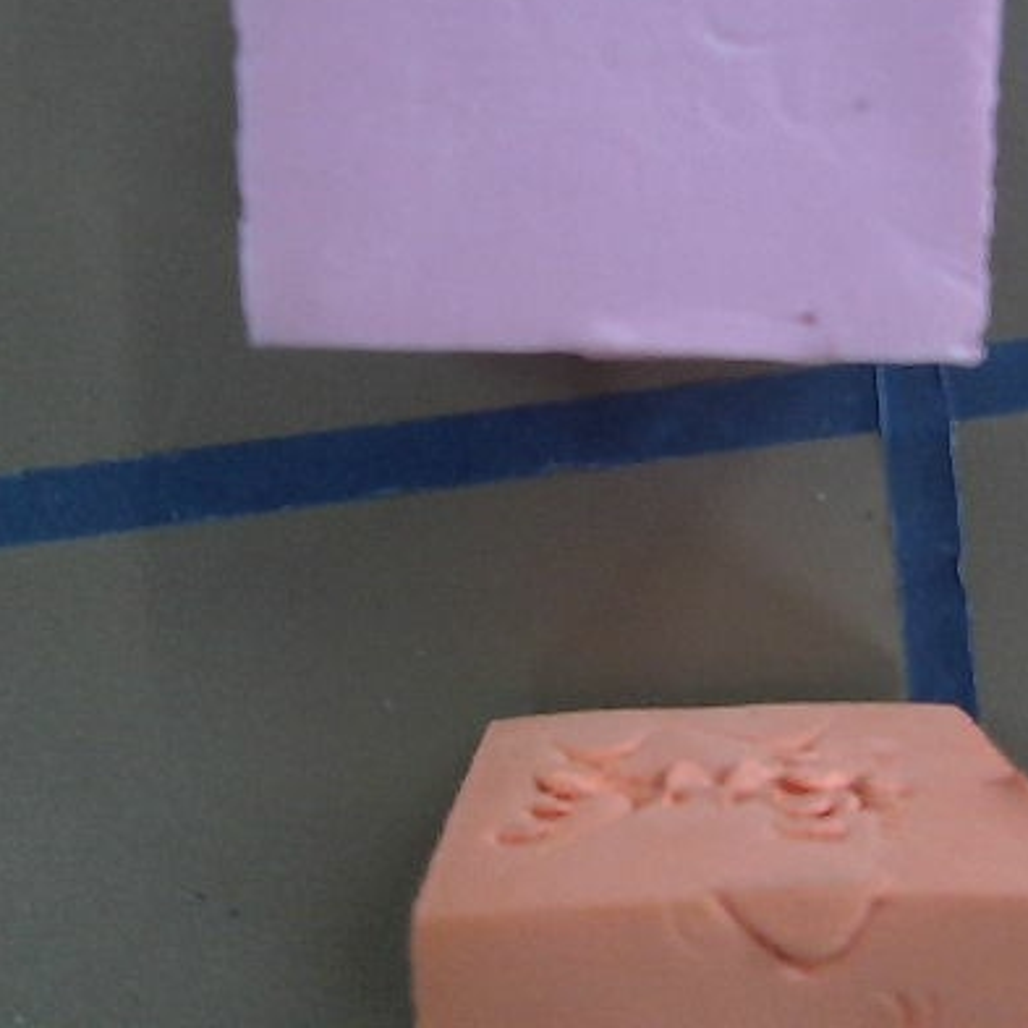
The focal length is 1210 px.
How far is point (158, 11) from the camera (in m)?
0.151
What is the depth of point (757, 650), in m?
0.167
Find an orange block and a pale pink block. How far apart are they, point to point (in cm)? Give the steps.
Orange block: pixel (767, 895), depth ≈ 10.4 cm
Pale pink block: pixel (610, 61), depth ≈ 9.8 cm
Gap across the image ≈ 7.1 cm
Depth gap = 10.4 - 9.8 = 0.6 cm
Total distance = √(gap across the image² + depth gap²) = √(7.1² + 0.6²) = 7.1 cm
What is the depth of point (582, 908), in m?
0.103
